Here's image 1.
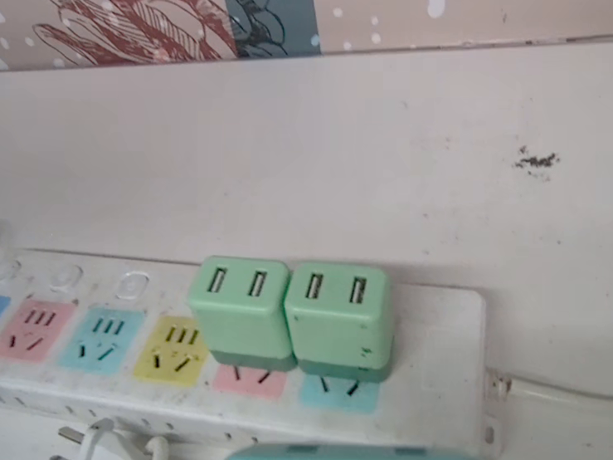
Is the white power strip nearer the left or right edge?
left

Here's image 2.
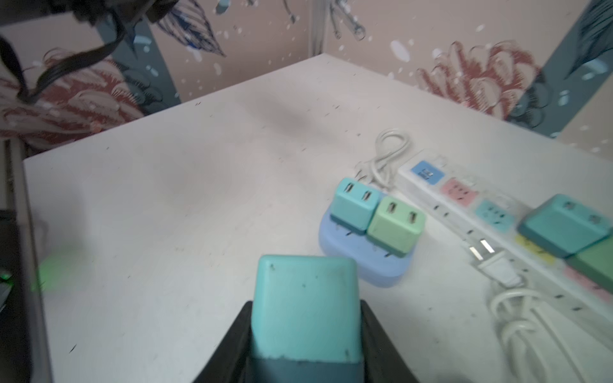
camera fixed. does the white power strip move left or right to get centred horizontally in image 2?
left

